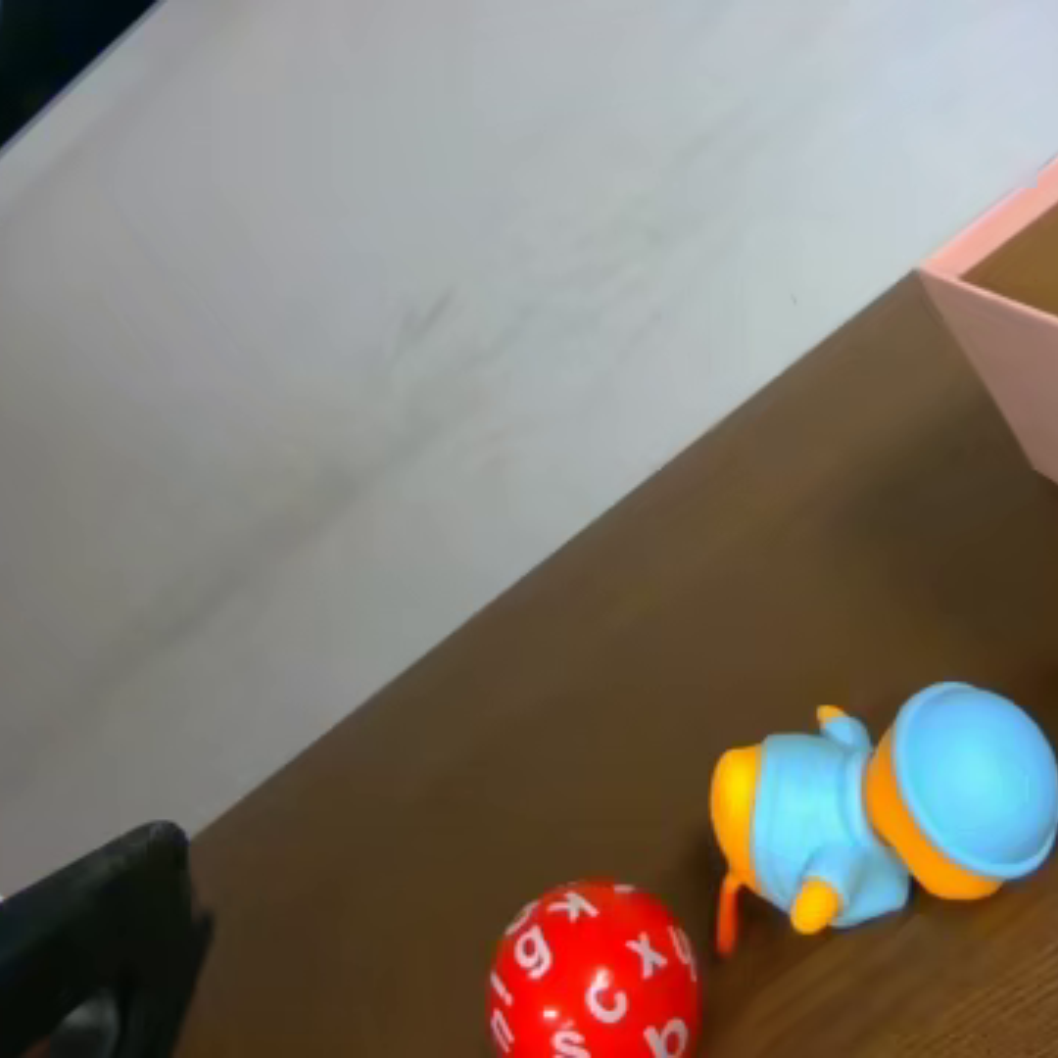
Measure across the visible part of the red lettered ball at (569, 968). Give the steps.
Real span ≈ 6.0 cm
Opposite edges: (492, 968), (697, 968)
Span in the image = 697 - 492 = 205 px
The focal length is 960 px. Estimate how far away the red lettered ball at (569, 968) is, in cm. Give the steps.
Distance from the camera = focal length · real span / span in the image = 960 · 6.0 / 205 = 28.1 cm
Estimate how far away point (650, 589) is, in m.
0.53
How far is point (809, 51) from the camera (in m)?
0.55
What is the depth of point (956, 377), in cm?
48.7
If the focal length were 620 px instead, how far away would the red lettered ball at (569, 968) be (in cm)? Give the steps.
Distance from the camera = focal length · real span / span in the image = 620 · 6.0 / 205 = 18.1 cm
